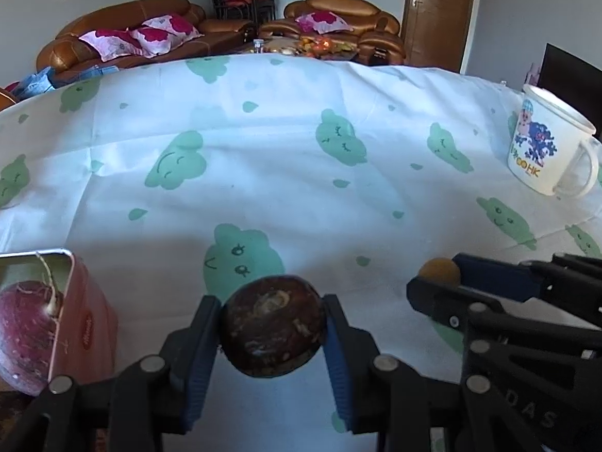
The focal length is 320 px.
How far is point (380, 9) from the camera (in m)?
2.89
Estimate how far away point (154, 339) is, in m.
0.14
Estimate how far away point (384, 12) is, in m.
2.88
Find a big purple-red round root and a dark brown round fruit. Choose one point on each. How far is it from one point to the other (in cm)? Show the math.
Big purple-red round root: pixel (21, 336), depth ≈ 8.4 cm
Dark brown round fruit: pixel (273, 326), depth ≈ 9.7 cm
Gap in the image plane ≈ 9.4 cm
Depth gap = 9.7 − 8.4 = 1.3 cm
Total distance = √(gap in the image plane² + depth gap²) = √(9.4² + 1.3²) = 9.5 cm
